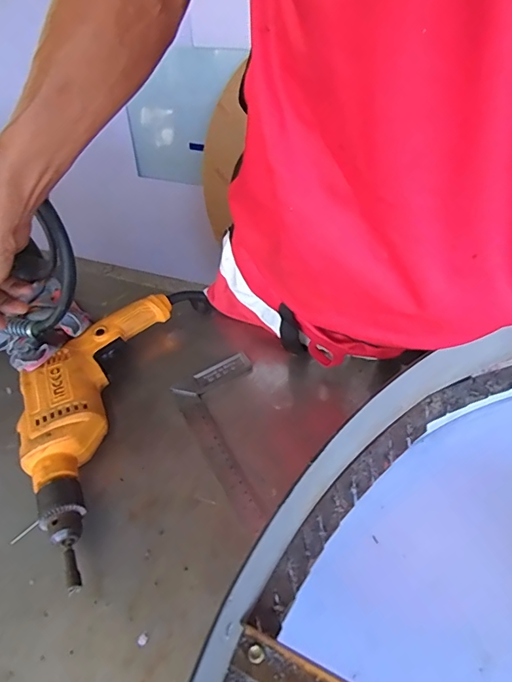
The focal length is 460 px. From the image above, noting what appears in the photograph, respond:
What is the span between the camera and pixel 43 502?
432 millimetres

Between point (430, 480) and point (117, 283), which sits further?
point (117, 283)

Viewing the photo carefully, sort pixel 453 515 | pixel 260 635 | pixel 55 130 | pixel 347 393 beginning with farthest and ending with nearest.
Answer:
pixel 347 393 → pixel 453 515 → pixel 55 130 → pixel 260 635

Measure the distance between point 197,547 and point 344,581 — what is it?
0.14m

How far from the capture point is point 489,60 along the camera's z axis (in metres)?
0.16

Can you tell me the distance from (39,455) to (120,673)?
20.6 centimetres

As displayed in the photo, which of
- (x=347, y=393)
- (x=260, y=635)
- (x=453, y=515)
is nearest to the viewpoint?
(x=260, y=635)

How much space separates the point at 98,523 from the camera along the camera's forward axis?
0.46 m

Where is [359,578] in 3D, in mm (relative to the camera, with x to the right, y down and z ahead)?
(100, 228, 442)

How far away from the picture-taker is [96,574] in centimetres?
43.3

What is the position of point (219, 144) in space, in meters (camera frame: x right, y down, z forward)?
(-0.106, -0.572, 1.339)

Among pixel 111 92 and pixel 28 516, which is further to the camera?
pixel 28 516

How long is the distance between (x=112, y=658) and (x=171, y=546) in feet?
0.32

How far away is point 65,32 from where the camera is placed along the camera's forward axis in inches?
13.47

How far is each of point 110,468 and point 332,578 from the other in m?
0.25

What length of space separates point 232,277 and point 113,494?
269 millimetres

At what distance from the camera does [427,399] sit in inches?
16.51

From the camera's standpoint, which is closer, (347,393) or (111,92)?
(111,92)

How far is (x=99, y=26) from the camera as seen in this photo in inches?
13.51

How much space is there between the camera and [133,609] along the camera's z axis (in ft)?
1.35

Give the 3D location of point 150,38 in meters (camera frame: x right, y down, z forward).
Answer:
(-0.083, -0.239, 0.363)

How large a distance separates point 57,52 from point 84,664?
494 mm

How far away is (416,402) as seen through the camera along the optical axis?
1.384ft
